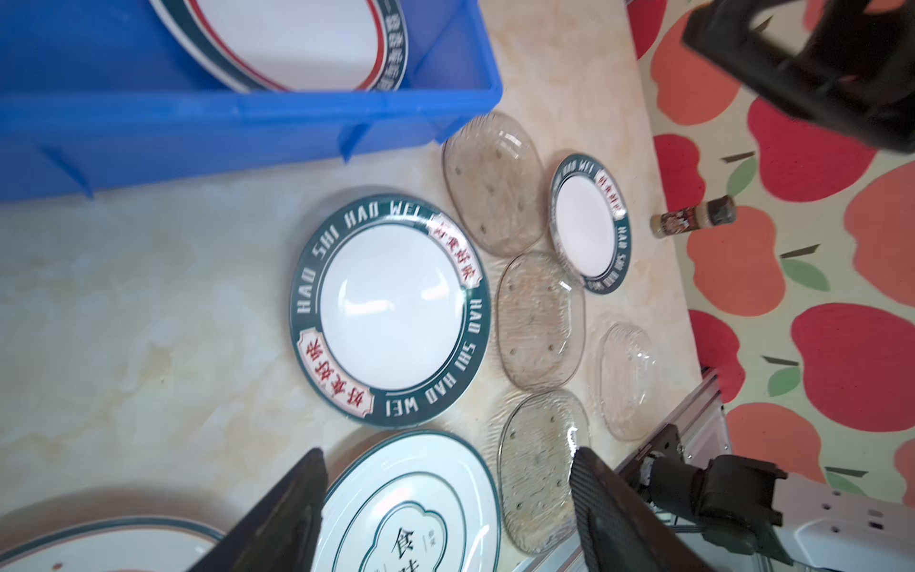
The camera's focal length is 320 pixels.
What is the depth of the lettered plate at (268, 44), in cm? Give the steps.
Real size ≈ 16.3 cm
Edge pixels: (182, 46), (407, 46)
Size in the image = 407 - 182 = 225 px
Distance = focal length × real size / size in the image = 320 × 16.3 / 225 = 23.2 cm
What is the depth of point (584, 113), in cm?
48.2
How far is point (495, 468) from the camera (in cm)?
32.1
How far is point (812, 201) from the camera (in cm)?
49.5
